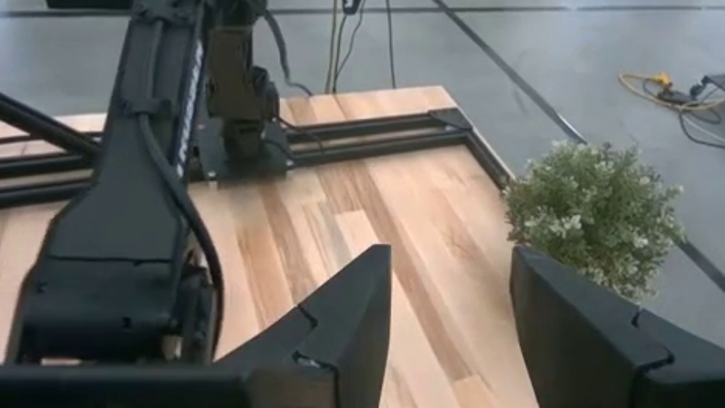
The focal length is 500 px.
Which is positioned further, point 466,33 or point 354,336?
point 466,33

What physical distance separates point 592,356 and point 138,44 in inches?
11.53

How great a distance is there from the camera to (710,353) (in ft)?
0.194

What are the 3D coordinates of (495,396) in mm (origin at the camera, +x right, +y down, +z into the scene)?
(145, 208, 540)

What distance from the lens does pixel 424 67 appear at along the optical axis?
8.889 ft

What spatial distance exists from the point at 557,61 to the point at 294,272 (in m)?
2.852

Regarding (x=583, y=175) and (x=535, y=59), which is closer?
(x=583, y=175)

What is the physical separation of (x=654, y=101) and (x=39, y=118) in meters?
3.086

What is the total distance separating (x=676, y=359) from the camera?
0.189 feet

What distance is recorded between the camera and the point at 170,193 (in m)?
0.260

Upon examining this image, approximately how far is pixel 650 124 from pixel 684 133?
0.643 ft

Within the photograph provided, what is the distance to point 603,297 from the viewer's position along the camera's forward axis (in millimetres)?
77

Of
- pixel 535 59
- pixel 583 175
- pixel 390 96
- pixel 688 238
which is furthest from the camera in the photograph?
pixel 535 59

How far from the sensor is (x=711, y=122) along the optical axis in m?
2.706

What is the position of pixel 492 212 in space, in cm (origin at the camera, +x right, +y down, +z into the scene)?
(19.7, 1.3, 74.5)

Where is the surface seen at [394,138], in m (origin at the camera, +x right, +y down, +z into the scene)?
(0.055, -0.109, 0.824)

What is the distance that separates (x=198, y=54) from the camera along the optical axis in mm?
304

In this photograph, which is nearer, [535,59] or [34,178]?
[34,178]

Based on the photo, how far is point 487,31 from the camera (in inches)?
123.69

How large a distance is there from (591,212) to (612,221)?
0.025 m

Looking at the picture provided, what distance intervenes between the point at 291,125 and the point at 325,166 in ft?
0.294

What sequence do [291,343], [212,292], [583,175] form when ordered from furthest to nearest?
[583,175]
[212,292]
[291,343]

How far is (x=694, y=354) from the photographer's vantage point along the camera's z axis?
2.31 inches
